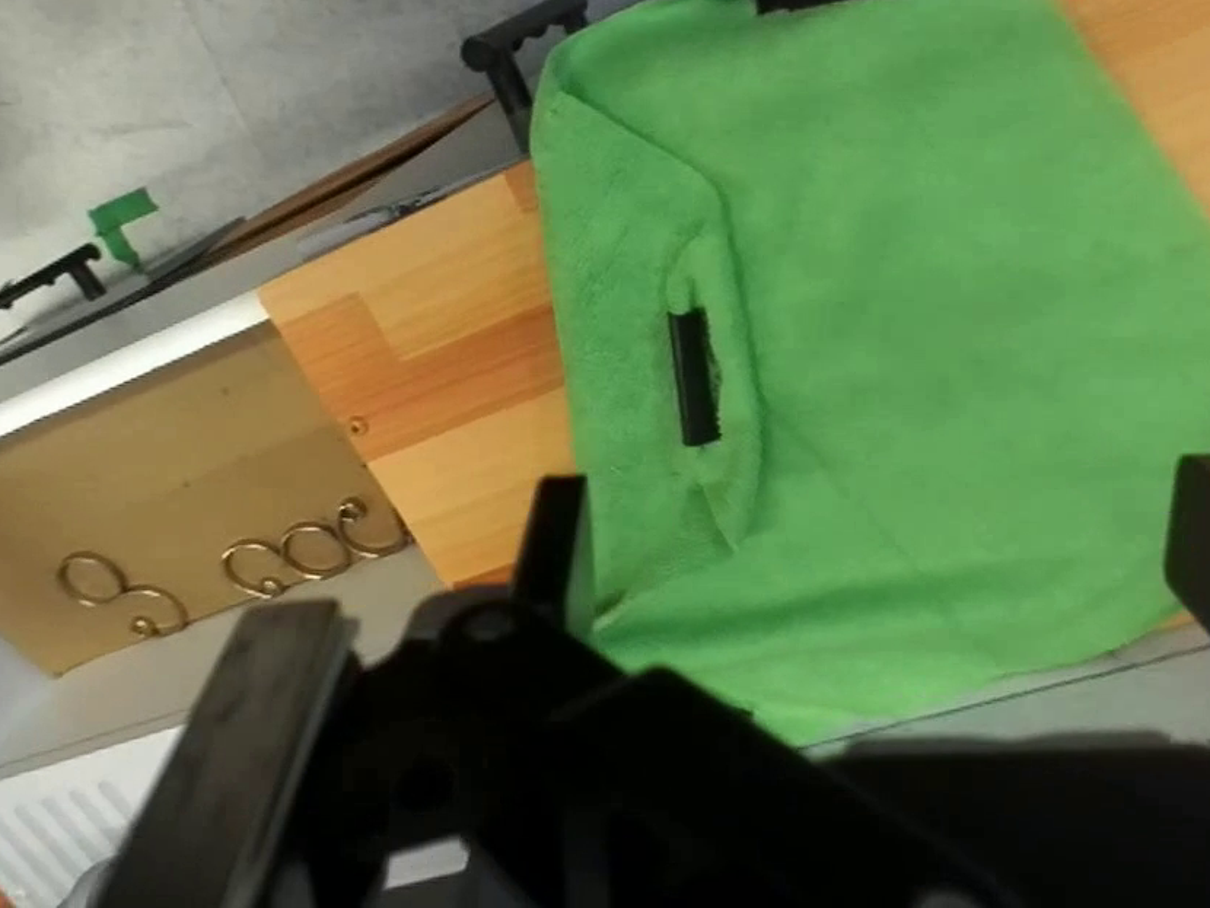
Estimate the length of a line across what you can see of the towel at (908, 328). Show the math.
Physical span ≈ 24.3 cm
Endpoints: (833, 4), (991, 679)
Apparent span = sqrt((991 - 833)^2 + (679 - 4)^2) = 693 px
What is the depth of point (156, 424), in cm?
53.5
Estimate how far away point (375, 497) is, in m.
0.556
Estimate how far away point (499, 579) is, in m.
0.428
